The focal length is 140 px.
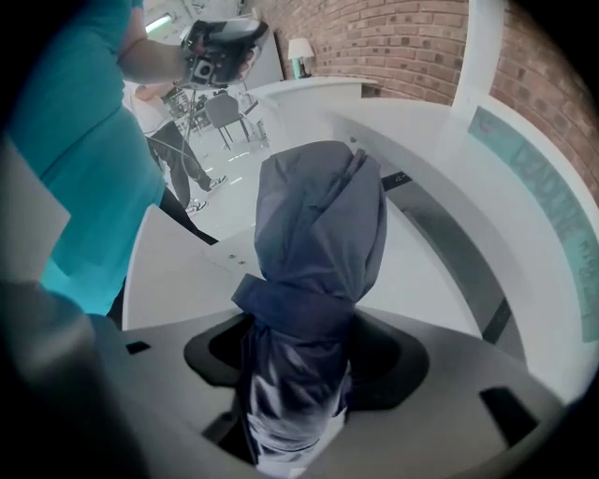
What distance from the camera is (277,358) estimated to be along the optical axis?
0.071m

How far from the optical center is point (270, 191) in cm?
9.8

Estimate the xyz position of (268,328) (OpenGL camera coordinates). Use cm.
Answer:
(-2.1, -5.6, -7.7)

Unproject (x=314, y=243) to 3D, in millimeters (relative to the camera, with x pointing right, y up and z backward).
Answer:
(7, -3, -83)

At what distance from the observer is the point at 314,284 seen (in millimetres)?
82

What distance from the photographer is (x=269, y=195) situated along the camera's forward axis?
0.098 metres

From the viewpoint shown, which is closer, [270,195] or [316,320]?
[316,320]

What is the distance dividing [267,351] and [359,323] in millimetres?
61

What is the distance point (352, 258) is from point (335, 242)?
0.050 feet

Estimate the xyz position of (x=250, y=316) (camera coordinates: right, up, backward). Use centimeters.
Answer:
(-3.3, -4.9, -7.9)

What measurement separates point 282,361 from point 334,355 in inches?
1.32

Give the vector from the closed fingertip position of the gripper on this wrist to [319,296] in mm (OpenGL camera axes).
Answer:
(17, 20, 29)

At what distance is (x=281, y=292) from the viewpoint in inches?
3.18

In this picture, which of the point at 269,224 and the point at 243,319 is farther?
the point at 269,224

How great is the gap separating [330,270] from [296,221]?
3.8 cm

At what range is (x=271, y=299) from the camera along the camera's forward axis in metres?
0.081

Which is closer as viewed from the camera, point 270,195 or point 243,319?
point 243,319

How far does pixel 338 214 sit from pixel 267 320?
7.9 cm

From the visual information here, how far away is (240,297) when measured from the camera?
0.294 feet

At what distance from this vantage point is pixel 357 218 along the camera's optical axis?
3.44 inches

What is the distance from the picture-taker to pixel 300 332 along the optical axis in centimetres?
7.3

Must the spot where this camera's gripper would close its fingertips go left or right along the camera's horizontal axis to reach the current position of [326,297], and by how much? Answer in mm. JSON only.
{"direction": "right", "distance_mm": 21}

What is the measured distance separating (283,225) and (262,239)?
1.8 centimetres

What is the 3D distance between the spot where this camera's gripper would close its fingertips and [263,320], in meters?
0.033
